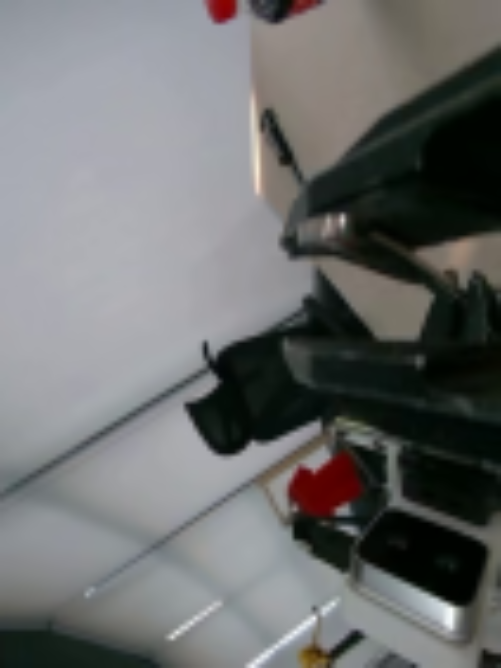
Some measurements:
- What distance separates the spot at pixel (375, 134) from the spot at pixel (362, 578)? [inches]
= 5.5
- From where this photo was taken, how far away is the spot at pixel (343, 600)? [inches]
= 5.7
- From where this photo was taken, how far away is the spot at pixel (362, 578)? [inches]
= 5.6
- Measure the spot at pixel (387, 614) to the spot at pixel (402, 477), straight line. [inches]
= 2.2
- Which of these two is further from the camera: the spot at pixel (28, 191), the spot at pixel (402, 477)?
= spot at pixel (28, 191)
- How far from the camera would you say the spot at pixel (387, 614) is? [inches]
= 5.2
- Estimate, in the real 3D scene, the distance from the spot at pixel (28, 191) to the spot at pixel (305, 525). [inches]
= 34.1
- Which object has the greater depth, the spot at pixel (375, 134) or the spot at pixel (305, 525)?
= spot at pixel (305, 525)
